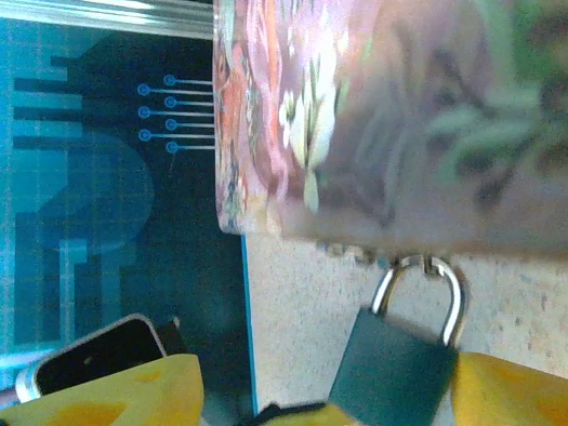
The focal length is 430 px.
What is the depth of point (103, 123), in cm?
62.9
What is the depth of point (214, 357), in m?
0.625
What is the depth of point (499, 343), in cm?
15.2
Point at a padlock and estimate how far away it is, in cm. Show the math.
Location: (395, 372)
Edges: (353, 329), (454, 364)
Span in the image = √((454 − 353)² + (364 − 329)²) = 107 px
Actual span ≈ 2.2 cm
Distance from the camera = focal length × actual span ÷ span in the image = 430 × 2.2 ÷ 107 = 8.8 cm
